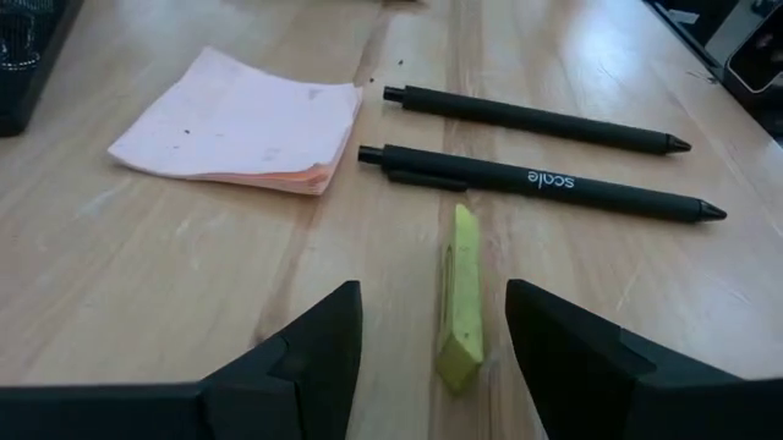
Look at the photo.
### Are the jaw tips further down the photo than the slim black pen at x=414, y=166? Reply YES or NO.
YES

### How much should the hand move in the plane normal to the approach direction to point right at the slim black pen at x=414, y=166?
0.003 m left, 0.025 m up

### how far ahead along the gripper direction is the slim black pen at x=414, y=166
0.051 m

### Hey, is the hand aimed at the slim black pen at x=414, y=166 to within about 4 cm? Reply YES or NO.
YES

